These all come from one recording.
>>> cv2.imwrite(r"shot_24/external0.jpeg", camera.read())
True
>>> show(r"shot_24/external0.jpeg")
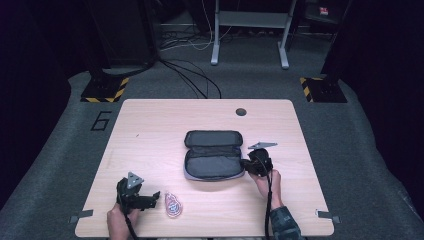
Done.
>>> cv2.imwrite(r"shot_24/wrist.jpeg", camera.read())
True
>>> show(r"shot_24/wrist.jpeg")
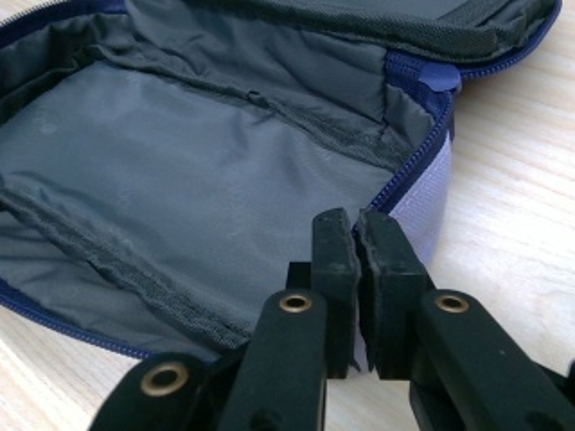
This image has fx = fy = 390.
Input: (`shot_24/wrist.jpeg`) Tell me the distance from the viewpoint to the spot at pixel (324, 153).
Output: About 168 millimetres
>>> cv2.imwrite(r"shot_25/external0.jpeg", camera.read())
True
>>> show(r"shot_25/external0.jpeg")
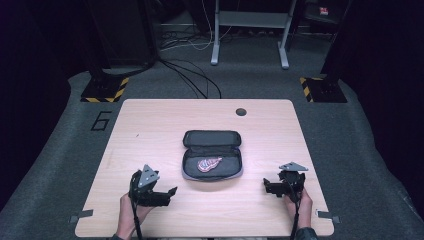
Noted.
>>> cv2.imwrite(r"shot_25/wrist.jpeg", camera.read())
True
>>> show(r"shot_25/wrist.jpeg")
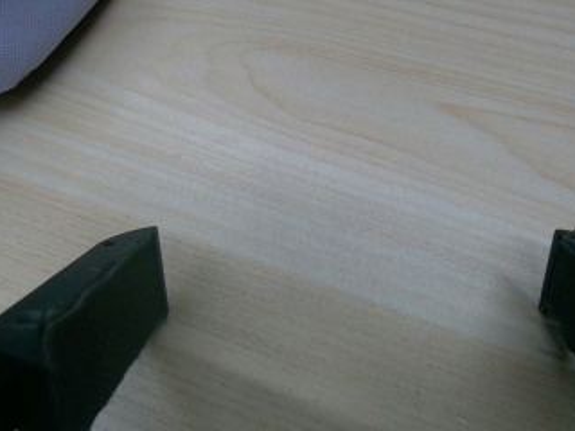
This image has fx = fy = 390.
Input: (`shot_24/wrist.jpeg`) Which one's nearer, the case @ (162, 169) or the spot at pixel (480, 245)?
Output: The spot at pixel (480, 245)
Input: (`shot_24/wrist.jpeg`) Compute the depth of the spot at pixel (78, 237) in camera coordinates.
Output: About 179 millimetres
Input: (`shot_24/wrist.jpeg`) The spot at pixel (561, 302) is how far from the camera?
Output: About 123 millimetres
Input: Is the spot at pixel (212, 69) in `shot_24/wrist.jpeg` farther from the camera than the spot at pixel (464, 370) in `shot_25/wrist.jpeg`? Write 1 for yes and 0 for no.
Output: 1
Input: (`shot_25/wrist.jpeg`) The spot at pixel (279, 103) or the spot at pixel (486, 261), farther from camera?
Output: The spot at pixel (279, 103)
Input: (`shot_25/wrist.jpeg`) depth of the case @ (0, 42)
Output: About 119 millimetres
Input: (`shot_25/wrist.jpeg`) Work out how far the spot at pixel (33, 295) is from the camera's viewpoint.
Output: About 58 millimetres
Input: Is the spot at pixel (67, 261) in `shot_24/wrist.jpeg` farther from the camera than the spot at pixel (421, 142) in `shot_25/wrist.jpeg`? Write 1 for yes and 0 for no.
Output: 1
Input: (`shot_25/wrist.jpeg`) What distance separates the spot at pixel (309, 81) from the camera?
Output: About 132 millimetres
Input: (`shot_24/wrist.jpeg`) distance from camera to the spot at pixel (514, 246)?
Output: About 134 millimetres
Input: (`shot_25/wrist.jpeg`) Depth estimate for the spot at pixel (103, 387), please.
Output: About 64 millimetres
